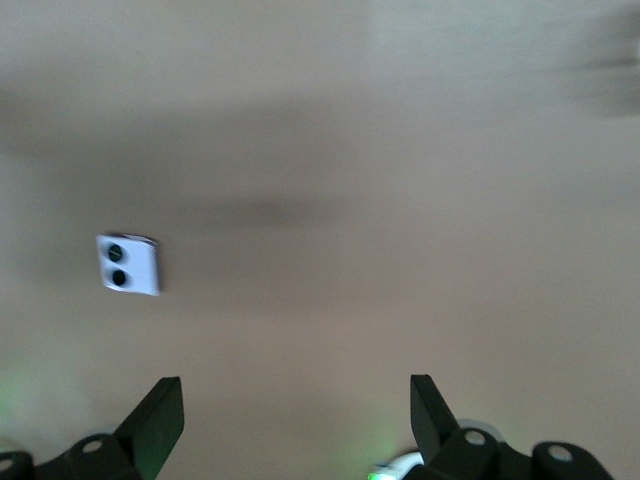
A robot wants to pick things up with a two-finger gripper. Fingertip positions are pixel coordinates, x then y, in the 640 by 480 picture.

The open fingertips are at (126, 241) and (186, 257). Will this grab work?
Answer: No

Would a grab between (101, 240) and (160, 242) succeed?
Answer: Yes

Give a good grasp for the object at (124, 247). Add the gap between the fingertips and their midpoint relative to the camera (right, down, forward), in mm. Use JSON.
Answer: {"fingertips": [[102, 234], [162, 248]], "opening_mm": 87, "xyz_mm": [-264, -1, 535]}

